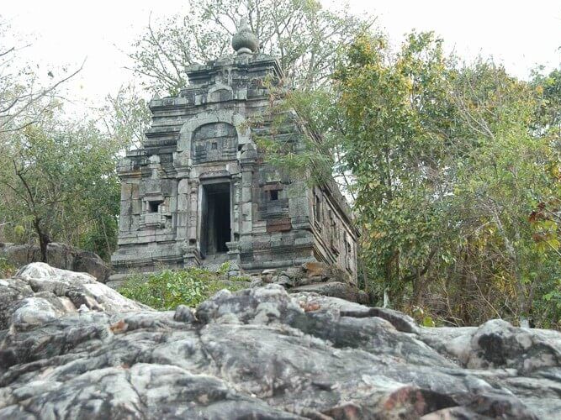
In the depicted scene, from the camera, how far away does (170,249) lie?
61.1 feet

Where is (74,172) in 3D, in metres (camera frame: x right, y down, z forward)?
(-6.32, -1.15, 23.76)

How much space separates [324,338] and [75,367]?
196 centimetres

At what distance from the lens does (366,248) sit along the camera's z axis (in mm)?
15803

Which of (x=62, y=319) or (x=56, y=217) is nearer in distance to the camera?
(x=62, y=319)

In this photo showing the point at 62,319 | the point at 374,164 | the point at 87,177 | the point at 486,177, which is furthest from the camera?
the point at 87,177

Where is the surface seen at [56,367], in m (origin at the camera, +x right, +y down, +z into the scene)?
(-1.76, 1.24, 6.09)

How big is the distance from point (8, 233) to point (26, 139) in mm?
3719

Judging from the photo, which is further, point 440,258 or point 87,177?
point 87,177

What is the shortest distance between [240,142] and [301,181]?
215 cm

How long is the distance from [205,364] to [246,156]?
13542 millimetres

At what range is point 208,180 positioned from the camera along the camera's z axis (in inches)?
764

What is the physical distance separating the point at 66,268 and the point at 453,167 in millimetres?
10450

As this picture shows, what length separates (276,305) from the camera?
6.53m

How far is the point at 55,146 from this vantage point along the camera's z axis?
2386 cm

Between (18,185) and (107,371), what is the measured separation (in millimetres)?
21291

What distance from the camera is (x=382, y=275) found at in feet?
50.7

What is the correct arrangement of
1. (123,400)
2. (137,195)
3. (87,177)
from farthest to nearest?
(87,177)
(137,195)
(123,400)

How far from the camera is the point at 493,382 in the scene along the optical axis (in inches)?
219

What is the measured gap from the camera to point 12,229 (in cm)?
2633

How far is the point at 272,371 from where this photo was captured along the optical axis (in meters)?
5.67

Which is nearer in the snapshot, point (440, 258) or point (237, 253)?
point (440, 258)

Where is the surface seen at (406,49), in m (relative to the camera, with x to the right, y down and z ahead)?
(2.76, -3.52, 17.06)
